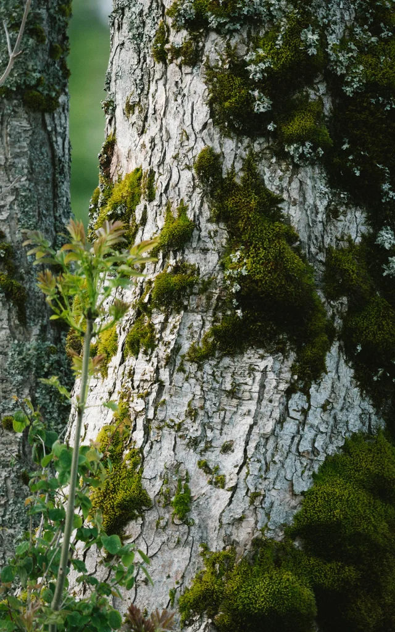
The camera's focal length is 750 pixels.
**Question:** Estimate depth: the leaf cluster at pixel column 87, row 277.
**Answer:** 74 centimetres

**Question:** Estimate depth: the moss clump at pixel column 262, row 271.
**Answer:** 101 centimetres

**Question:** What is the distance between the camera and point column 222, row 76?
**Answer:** 107 centimetres

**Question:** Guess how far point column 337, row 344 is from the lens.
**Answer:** 105 centimetres

